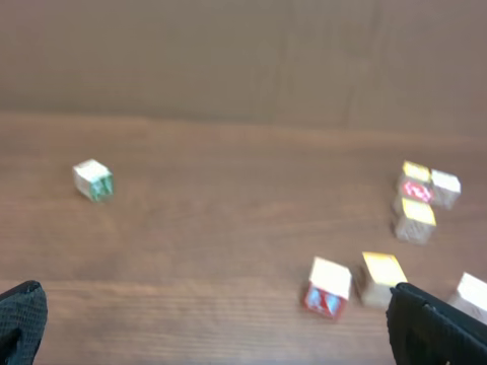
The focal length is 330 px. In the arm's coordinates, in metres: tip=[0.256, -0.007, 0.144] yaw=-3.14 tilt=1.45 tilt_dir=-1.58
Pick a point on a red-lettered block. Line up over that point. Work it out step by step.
Red-lettered block: at (329, 288)
Spot straight below the gripper: below the image
Offset right in the image ≈ 0.106 m
Offset up in the image ≈ 0.113 m
Image right, in the arm's axes = (cos(yaw), sin(yaw)) = (cos(-3.14), sin(-3.14)) = (-1.000, -0.002)
Image up, in the arm's axes = (-sin(yaw), cos(yaw)) = (0.002, -1.000)
Move = offset right × image right + offset up × image up = 0.106 × (-1.000, -0.002) + 0.113 × (0.002, -1.000) = (-0.106, -0.113) m
Target = tip + move = (0.256, -0.007) + (-0.106, -0.113) = (0.150, -0.120) m
Length of the move = √((-0.106)² + (-0.113)²) = 0.155 m
Lined up to begin with (within 0.02 m)? 0.155 ≥ 0.02, so no
